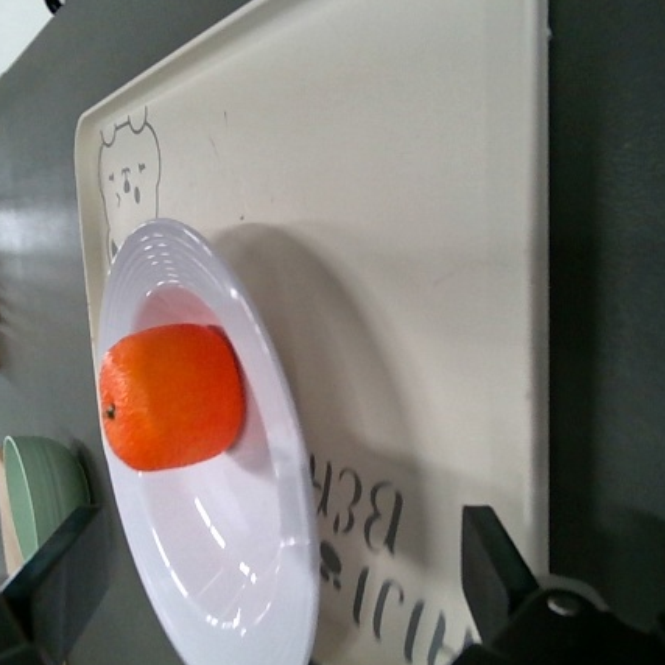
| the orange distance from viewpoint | 26.2 centimeters |
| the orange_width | 6.4 centimeters |
